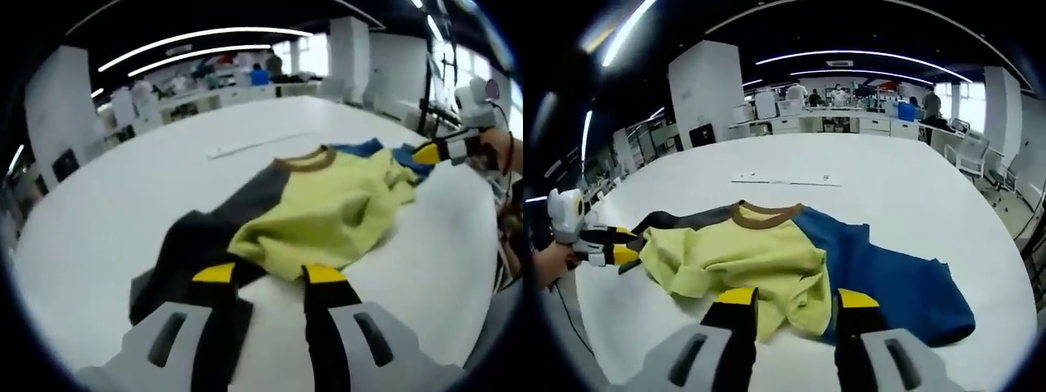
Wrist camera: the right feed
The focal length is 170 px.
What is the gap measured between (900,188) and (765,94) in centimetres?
231.1

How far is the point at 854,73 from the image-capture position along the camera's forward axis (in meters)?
4.271

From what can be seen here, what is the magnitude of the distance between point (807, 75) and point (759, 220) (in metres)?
6.543

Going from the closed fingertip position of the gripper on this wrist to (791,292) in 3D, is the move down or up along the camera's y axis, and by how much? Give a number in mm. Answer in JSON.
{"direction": "down", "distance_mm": 27}

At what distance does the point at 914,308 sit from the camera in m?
0.123

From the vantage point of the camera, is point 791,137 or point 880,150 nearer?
point 880,150

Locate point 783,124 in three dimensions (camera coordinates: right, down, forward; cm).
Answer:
(-11.6, -113.7, 209.0)

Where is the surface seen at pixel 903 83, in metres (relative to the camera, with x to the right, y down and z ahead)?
(3.508, -3.987, 3.503)

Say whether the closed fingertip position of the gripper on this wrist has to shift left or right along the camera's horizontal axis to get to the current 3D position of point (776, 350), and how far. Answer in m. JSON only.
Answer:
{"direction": "left", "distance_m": 0.027}

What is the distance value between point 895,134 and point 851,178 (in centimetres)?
194.5

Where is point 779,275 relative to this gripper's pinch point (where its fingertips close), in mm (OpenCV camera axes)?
(-24, 12, 40)

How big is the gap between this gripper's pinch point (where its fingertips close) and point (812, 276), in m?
0.045

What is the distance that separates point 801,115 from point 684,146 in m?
2.199

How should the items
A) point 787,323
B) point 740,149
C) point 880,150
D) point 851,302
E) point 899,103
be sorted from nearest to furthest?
point 851,302
point 787,323
point 880,150
point 740,149
point 899,103

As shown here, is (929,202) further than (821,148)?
No

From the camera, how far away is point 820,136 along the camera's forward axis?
81.5 cm

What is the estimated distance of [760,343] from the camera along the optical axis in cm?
12.8

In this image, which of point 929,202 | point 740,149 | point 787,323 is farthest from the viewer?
point 740,149

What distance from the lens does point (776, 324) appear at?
14.2 cm

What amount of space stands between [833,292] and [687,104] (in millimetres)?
3291

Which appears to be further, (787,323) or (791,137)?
(791,137)

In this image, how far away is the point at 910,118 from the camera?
1.651 metres

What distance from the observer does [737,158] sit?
0.646 m

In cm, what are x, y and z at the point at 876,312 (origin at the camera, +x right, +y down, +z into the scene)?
(4.4, 5.5, 7.1)

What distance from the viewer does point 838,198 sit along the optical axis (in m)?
0.327

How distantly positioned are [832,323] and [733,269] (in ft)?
0.371

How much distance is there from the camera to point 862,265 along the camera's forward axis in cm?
18.5
